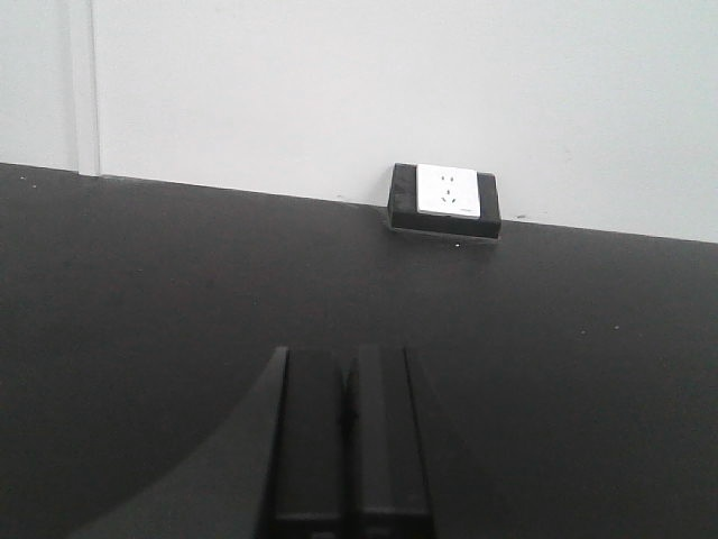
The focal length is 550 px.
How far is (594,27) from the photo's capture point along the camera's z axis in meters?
0.724

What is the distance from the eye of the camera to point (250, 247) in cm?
62.5

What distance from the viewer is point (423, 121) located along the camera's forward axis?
0.775 metres

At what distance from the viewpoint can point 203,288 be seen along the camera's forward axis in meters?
0.523

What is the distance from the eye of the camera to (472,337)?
0.500m

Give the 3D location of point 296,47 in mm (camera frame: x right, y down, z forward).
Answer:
(-63, -263, 736)

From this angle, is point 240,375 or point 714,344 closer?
point 240,375

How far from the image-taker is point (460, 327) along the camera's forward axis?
1.691ft

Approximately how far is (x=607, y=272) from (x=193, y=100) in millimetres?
582

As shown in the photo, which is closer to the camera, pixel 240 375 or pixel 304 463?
pixel 304 463

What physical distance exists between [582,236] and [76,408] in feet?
2.279

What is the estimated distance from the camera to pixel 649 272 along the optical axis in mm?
705

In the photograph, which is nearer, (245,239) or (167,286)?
(167,286)

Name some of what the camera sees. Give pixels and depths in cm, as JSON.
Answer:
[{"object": "white wall", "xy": [359, 90], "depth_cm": 75.7}]

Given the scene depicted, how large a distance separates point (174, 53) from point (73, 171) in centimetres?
22.5

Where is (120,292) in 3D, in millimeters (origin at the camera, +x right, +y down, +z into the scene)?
(-199, 40, 497)

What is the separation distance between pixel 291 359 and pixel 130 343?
35.4 centimetres

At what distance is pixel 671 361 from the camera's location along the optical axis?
1.656 ft
